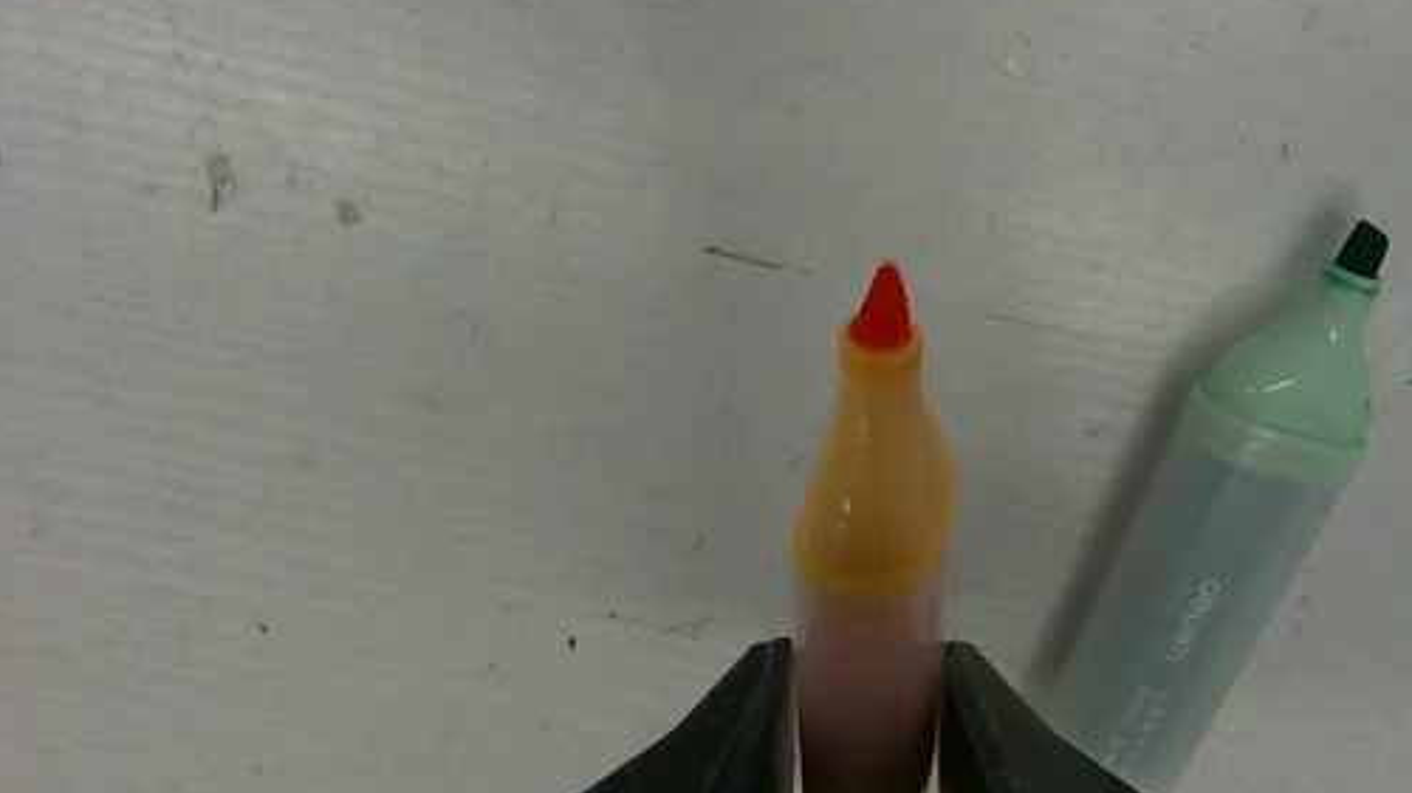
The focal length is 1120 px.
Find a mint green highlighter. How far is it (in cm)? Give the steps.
Pixel: (1266, 447)
Edges: (1165, 457), (1313, 541)
Size in pixels = sqrt((1313 - 1165)^2 + (541 - 457)^2) = 170 px
Actual size ≈ 2.2 cm
Distance = focal length * actual size / size in pixels = 1120 * 2.2 / 170 = 14.5 cm
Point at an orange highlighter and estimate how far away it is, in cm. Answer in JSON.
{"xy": [865, 602], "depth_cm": 12.4}
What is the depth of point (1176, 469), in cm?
14.5
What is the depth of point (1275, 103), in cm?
12.8
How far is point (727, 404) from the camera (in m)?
0.15
